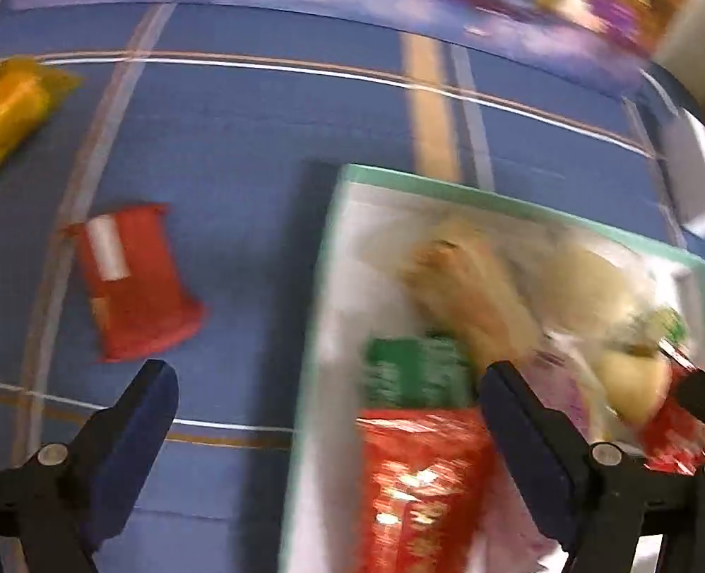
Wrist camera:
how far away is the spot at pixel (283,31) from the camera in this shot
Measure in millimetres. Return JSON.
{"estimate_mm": 275}
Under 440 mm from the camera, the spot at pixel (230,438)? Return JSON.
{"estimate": true}
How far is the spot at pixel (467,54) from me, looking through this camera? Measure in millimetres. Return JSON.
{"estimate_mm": 309}
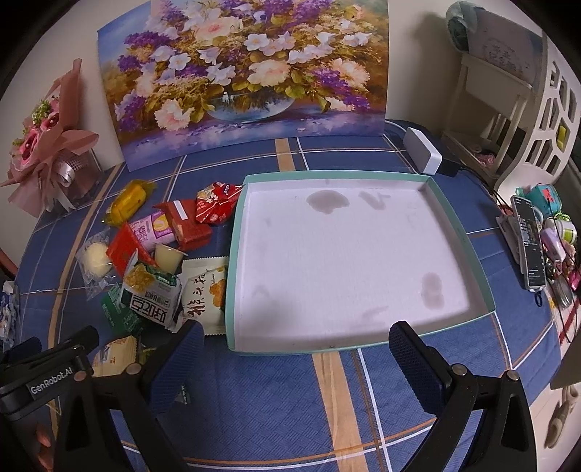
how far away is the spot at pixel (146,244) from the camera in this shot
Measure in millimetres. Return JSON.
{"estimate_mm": 246}
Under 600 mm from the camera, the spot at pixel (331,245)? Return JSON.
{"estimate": true}
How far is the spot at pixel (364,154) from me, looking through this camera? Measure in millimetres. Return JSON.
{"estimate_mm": 374}
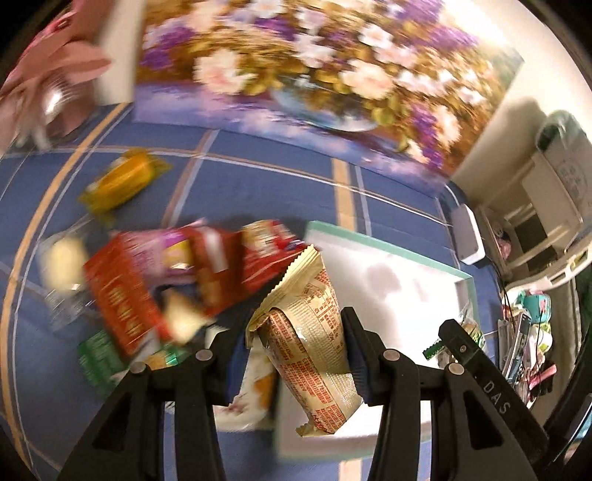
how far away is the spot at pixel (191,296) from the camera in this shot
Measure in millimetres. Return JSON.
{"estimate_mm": 182}
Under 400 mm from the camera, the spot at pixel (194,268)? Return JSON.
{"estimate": true}
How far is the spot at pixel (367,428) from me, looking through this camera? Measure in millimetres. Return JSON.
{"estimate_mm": 177}
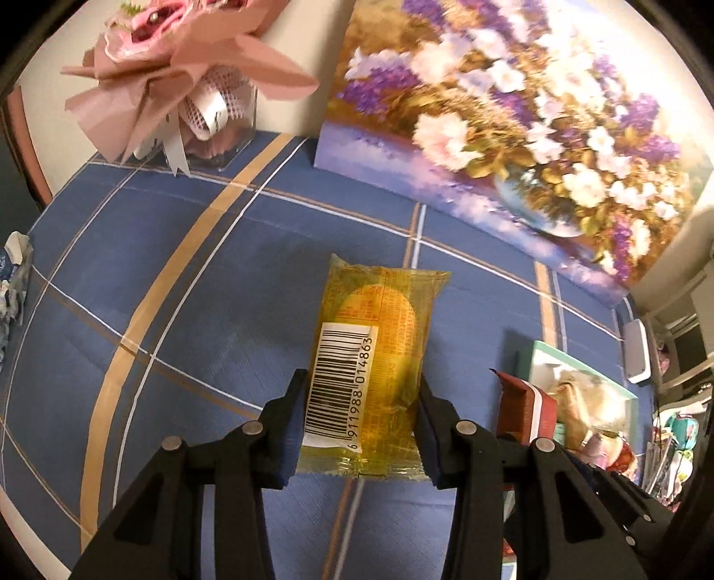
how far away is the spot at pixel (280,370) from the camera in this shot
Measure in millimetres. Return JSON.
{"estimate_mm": 213}
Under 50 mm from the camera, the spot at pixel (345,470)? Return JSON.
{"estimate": false}
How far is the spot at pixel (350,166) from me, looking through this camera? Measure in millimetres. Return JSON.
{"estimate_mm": 328}
